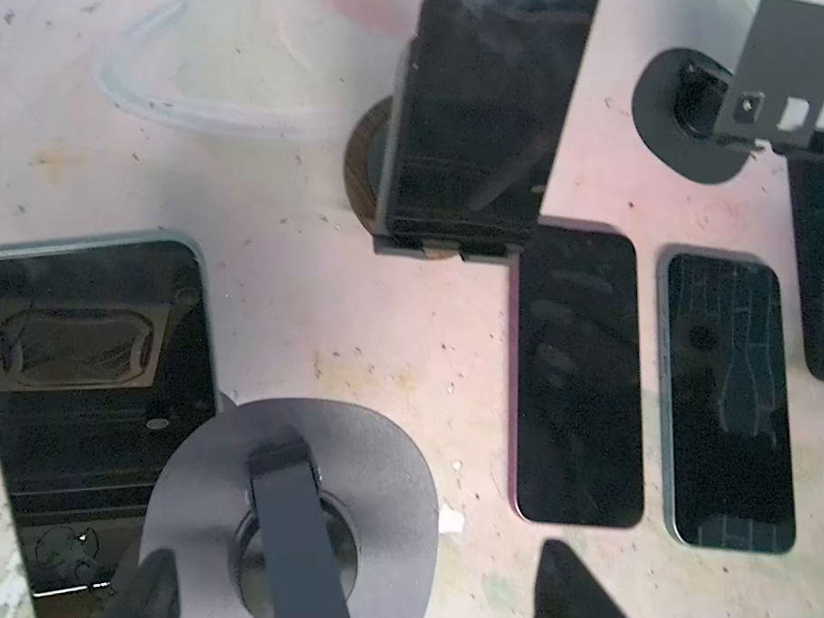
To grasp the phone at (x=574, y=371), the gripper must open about 7.2 cm.
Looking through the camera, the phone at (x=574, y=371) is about 32.6 cm away.
